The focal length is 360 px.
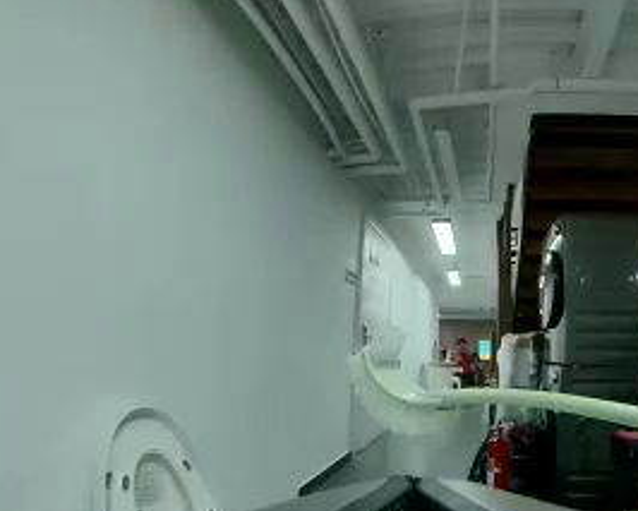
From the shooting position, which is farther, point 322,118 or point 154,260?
point 322,118

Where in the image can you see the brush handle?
(579, 406)

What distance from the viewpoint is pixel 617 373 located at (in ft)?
4.255

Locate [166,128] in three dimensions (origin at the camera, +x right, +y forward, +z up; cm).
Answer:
(-50.0, 117.8, 41.5)

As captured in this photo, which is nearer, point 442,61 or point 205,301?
point 205,301

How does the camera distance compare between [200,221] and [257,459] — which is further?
[257,459]

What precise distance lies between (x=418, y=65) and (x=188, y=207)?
4.941 ft

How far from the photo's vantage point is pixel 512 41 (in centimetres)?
163.5

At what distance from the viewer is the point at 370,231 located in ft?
10.065

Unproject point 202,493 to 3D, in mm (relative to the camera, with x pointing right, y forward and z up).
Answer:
(-383, 964, -694)

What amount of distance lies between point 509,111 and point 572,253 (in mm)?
911

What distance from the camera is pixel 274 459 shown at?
161.7cm

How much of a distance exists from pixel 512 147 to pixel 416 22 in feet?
3.476

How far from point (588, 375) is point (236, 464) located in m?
1.672

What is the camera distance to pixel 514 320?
9.958ft

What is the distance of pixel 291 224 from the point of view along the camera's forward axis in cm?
191.3

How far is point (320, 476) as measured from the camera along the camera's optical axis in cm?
199.3

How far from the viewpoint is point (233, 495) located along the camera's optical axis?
1.318 metres
